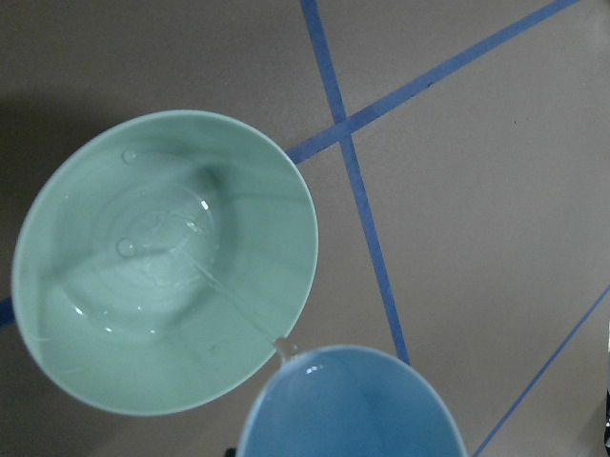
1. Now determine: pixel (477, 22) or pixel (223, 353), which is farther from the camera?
pixel (477, 22)
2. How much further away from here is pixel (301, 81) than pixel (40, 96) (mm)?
70
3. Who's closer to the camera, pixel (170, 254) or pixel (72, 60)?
pixel (72, 60)
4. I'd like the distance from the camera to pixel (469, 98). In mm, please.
328
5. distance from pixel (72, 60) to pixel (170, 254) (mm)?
91
